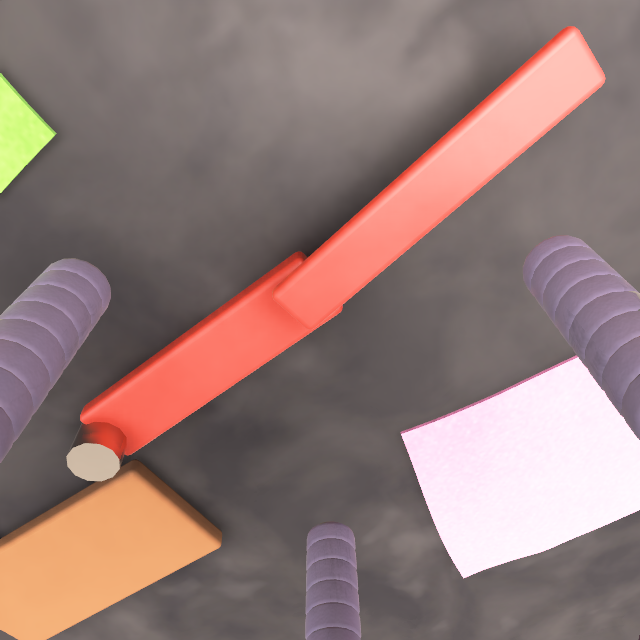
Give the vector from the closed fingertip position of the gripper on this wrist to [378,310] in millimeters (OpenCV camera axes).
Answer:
(18, -17, 43)

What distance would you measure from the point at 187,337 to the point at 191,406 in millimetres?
25

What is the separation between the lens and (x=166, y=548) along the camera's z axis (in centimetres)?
20.5

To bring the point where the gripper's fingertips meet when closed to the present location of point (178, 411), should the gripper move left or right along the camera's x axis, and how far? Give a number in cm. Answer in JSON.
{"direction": "left", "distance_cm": 4.6}

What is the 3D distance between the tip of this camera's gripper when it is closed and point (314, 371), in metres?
0.052

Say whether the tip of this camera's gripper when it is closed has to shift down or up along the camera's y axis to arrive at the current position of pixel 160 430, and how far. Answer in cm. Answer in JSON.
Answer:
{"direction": "down", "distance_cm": 2.2}

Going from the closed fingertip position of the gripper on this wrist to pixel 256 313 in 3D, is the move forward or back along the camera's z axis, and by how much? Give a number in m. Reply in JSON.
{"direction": "forward", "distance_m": 0.030}

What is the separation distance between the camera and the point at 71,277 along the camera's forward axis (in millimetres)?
104

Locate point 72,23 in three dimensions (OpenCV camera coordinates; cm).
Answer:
(-5.8, -6.9, 12.7)

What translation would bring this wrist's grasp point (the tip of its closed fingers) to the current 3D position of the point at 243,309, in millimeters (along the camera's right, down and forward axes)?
(-23, -17, 29)

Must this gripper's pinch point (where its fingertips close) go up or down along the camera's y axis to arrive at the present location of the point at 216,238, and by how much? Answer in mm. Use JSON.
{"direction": "up", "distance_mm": 38}

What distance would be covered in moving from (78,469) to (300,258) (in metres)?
0.096

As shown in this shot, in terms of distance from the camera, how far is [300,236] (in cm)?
15.8

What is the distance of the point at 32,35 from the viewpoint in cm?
12.8

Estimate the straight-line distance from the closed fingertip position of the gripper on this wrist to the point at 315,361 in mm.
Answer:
50

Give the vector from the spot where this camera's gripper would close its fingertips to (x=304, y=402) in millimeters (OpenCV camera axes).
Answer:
(-6, 14, 58)

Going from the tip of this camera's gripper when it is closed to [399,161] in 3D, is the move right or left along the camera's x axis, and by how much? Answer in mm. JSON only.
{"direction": "right", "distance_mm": 22}

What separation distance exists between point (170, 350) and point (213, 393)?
0.020 metres

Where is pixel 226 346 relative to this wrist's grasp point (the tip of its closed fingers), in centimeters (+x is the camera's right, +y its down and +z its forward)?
(-2.8, -0.6, 3.5)

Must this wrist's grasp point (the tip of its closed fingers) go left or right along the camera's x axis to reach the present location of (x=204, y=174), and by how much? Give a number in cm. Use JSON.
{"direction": "left", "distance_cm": 3.1}
